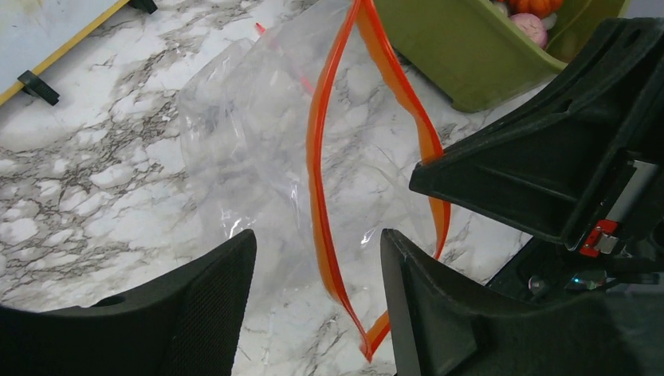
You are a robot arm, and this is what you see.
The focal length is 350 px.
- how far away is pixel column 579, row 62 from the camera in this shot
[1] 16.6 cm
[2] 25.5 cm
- 1
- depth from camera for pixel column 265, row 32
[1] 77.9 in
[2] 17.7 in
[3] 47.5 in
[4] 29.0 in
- 2
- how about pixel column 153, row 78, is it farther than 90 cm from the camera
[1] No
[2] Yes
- 1
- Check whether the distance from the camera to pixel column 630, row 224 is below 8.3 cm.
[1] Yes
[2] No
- 2
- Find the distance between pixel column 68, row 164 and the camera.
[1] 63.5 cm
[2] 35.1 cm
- 2
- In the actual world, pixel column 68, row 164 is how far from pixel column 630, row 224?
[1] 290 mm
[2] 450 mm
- 2
